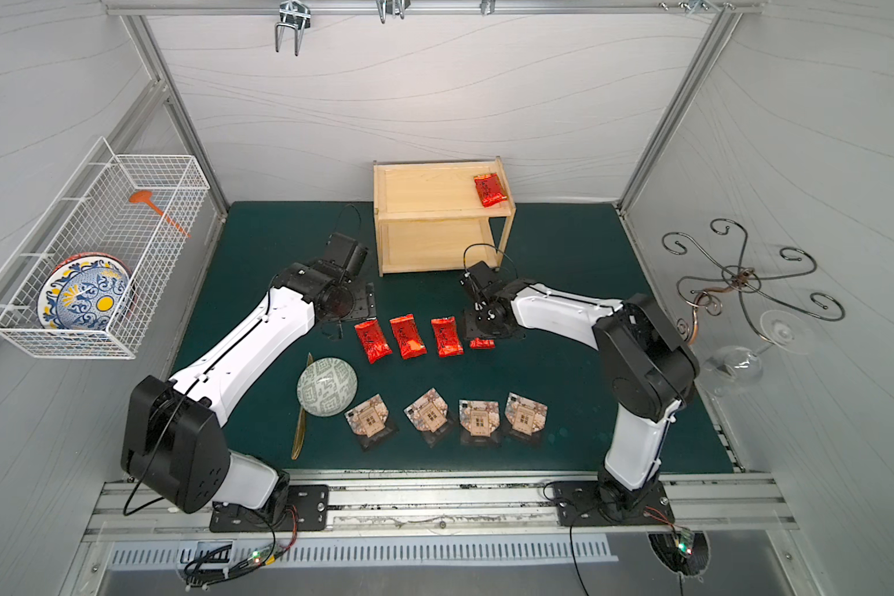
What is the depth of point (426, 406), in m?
0.86
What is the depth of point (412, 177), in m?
1.02
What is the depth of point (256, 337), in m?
0.51
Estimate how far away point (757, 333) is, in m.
0.60
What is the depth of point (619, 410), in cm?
57.5
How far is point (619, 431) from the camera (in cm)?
60.8
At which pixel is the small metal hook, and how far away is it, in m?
(488, 3), 0.796 m
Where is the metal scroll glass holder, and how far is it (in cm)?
(726, 245), 72.9 cm
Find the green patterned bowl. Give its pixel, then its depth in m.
(326, 387), 0.883 m
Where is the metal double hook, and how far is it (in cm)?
(294, 13), 79.6 cm
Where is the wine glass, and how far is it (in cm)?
(728, 369), 72.1 cm
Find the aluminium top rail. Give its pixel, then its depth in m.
(417, 2), 0.800 m
